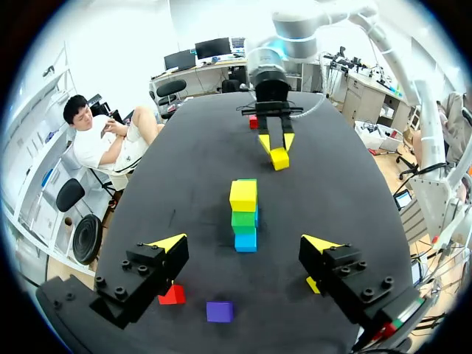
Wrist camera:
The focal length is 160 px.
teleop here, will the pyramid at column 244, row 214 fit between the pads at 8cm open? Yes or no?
Yes
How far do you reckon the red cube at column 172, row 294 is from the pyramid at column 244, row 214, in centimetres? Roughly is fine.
Roughly 16cm
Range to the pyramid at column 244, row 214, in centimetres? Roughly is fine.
Roughly 20cm
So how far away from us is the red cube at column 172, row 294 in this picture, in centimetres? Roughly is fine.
Roughly 16cm
